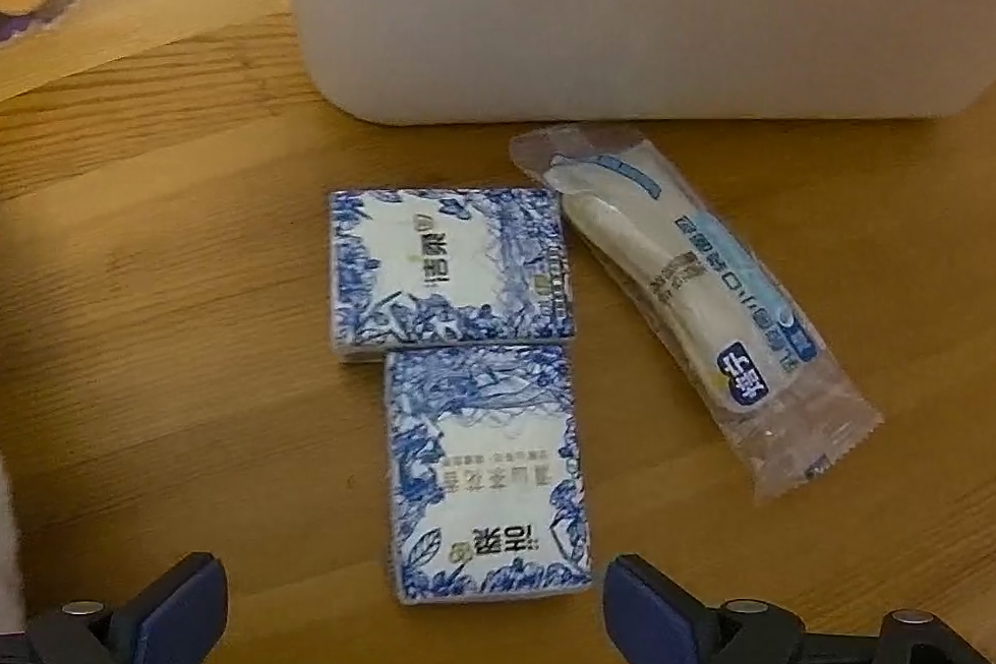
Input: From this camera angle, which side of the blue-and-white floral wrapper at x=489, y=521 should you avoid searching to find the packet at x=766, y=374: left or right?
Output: left
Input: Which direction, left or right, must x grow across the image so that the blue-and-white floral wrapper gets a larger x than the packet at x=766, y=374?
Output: left
